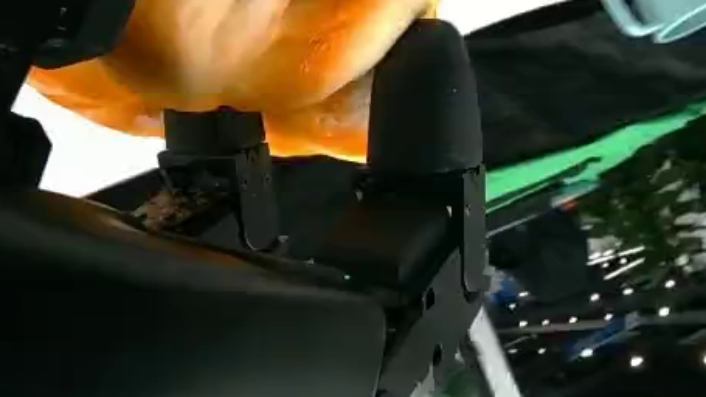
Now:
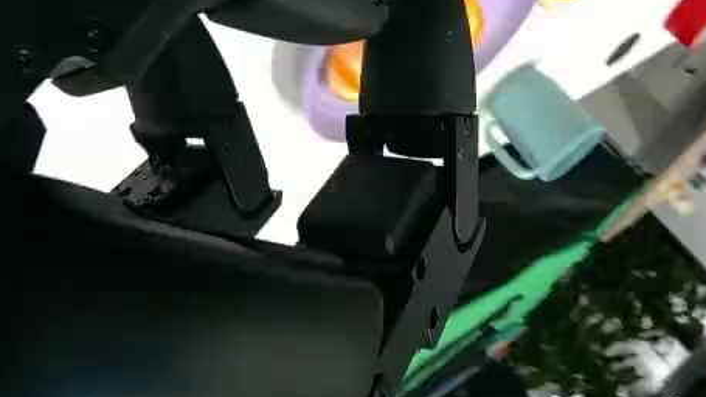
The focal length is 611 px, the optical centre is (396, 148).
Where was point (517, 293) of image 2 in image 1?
[595, 155]
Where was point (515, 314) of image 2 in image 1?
[590, 172]
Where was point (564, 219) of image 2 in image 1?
[668, 85]
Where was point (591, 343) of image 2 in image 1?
[664, 208]
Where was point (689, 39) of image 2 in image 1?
out of view
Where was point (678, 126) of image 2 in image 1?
out of view
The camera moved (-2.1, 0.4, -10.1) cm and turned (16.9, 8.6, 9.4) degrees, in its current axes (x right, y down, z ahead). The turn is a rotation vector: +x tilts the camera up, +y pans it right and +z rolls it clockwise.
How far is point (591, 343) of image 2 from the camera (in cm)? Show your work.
Same point in image 1: (664, 208)
Lens distortion: small
Without the rotation = (664, 208) rotated by (-16.9, -8.6, -9.4) degrees = (595, 352)
Shift in y = 352 − 343 = 9 px, too small to triangulate
Depth by eye ≈ 395.0 cm
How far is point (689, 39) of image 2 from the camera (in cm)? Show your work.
Same point in image 1: out of view, so can't triangulate
Depth by eye ≈ 76.8 cm
